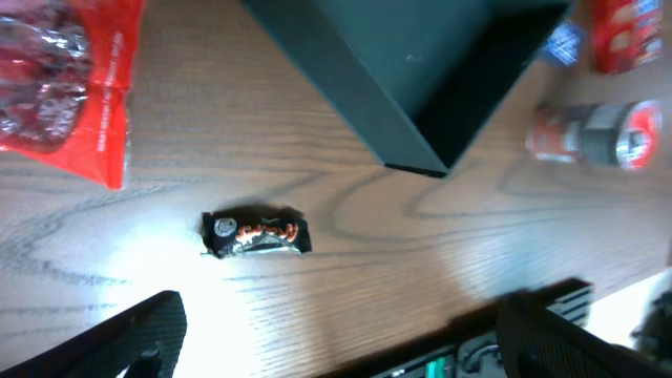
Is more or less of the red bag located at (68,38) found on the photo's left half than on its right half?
more
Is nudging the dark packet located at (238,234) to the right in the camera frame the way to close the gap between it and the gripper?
yes
